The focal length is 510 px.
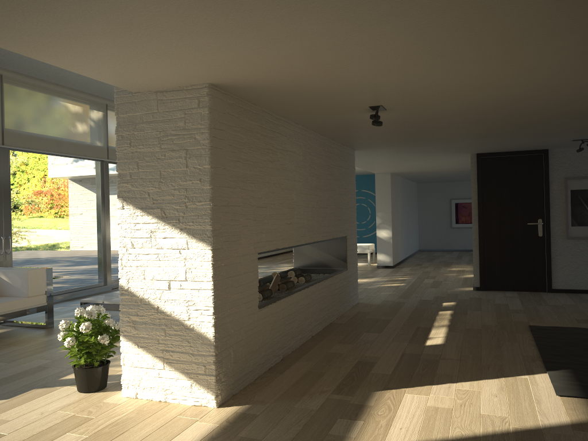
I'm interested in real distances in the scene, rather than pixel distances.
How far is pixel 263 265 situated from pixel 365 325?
21.6 ft

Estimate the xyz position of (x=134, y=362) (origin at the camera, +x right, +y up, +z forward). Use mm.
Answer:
(-1023, -951, 3256)

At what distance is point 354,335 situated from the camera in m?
4.79

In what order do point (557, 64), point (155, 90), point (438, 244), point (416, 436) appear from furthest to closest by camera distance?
1. point (438, 244)
2. point (155, 90)
3. point (557, 64)
4. point (416, 436)

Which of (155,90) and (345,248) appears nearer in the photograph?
(155,90)

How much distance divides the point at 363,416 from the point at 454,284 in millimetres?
5459

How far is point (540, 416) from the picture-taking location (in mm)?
2820

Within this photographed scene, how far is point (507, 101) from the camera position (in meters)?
3.78

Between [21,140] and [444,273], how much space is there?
7137 mm

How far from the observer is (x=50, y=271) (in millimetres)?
5464

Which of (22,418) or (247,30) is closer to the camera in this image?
(247,30)

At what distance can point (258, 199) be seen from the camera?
369 centimetres

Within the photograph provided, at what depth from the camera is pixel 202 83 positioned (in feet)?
10.0

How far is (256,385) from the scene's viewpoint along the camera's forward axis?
345cm

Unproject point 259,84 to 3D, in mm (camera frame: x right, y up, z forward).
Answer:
(-209, 792, 3121)

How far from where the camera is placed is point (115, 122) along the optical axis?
8.26 metres

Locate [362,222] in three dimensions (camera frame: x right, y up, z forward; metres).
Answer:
(1.90, -0.24, 14.07)

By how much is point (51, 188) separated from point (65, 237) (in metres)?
0.73

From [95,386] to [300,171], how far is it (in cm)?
237

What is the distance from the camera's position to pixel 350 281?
20.3 feet

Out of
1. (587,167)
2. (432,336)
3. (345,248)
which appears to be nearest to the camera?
(432,336)

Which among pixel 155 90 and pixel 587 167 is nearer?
pixel 155 90

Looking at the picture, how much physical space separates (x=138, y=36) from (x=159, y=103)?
0.95 m
